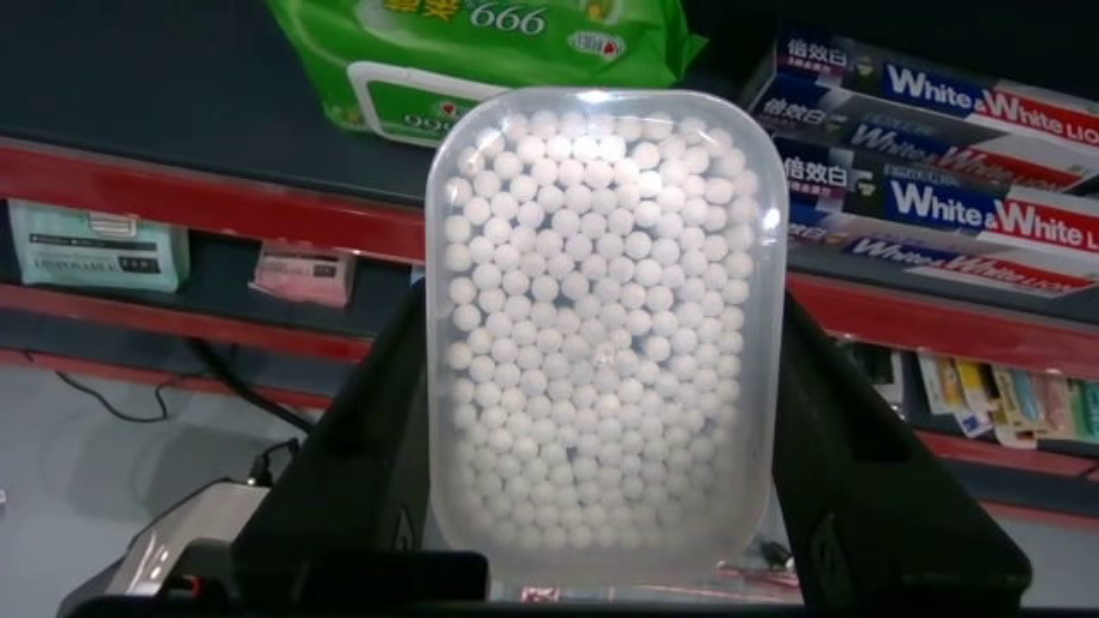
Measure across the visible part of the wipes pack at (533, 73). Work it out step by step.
Actual span ≈ 19.3 cm
Edge pixels: (306, 73), (682, 73)
Span in the image = 682 - 306 = 376 px
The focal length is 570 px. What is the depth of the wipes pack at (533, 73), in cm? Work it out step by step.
Distance from the camera = focal length × actual span / span in the image = 570 × 19.3 / 376 = 29.3 cm
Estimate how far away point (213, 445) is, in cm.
127.3
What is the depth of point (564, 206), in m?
0.101
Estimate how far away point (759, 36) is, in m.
0.367
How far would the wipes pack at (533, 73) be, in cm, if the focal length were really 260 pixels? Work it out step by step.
Distance from the camera = focal length × actual span / span in the image = 260 × 19.3 / 376 = 13.3 cm
